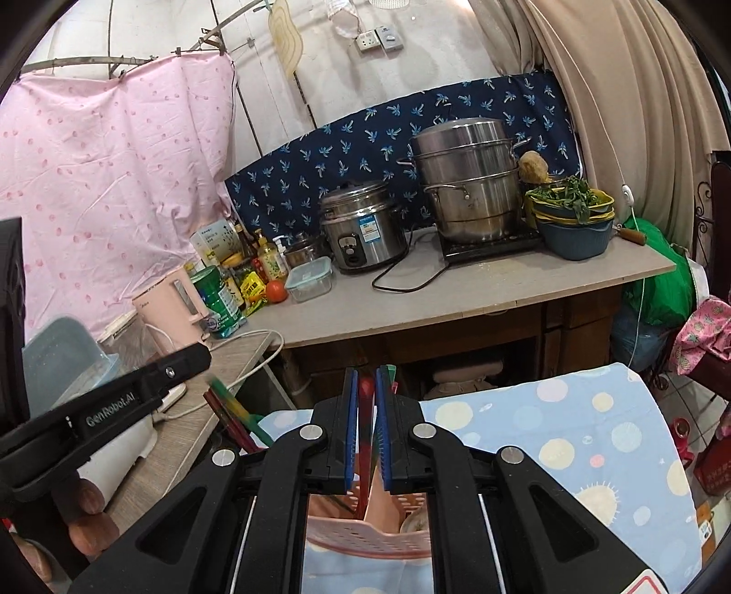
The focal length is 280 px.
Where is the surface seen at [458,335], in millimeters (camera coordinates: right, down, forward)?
(229, 71, 688)

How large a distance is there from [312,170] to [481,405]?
100.5 cm

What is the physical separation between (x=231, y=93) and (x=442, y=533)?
1.49 m

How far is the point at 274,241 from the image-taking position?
1109 mm

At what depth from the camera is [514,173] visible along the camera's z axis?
1.997 feet

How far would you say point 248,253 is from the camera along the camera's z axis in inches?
41.12

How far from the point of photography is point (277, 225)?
1182 millimetres

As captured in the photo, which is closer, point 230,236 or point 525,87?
point 525,87

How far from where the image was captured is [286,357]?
31.92 inches

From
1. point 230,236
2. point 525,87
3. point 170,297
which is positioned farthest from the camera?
point 230,236

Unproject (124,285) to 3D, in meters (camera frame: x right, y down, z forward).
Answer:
(-0.714, -0.062, 0.602)

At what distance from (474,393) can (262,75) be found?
4.647 ft

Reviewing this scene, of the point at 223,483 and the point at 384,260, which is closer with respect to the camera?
the point at 223,483

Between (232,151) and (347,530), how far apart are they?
142.2cm

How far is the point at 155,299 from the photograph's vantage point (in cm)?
55.8

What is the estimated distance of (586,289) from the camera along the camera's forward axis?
1.530ft

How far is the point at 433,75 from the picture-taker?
82.1 centimetres
